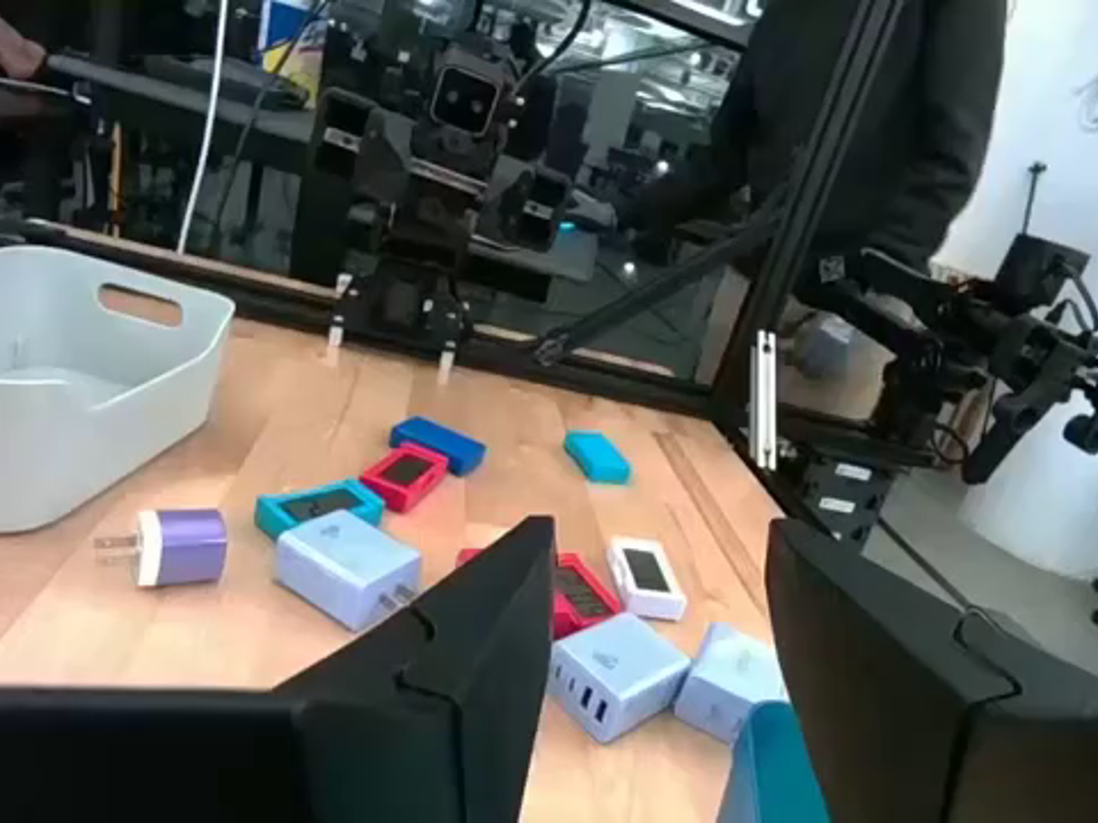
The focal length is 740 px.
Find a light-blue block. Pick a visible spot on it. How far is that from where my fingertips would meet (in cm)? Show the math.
Where the fingertips would meet: pixel (658, 549), depth ≈ 11.0 cm
Light-blue block: pixel (733, 682), depth ≈ 35.5 cm
Ahead = object depth − fingertip depth = 35.5 − 11.0 = 24.5 cm
Right of the fingertips ≈ 5.9 cm
Down from the fingertips ≈ 10.7 cm
Straight-line distance = √(ahead² + right² + down²) = √(24.5² + 5.9² + 10.7²) = 27.4 cm
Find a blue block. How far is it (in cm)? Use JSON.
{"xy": [591, 449], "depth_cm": 61.8}
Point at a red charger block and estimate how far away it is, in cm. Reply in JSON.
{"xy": [403, 478], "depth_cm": 47.5}
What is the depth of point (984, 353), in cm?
81.4
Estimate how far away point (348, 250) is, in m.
1.05
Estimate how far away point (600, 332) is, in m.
0.77
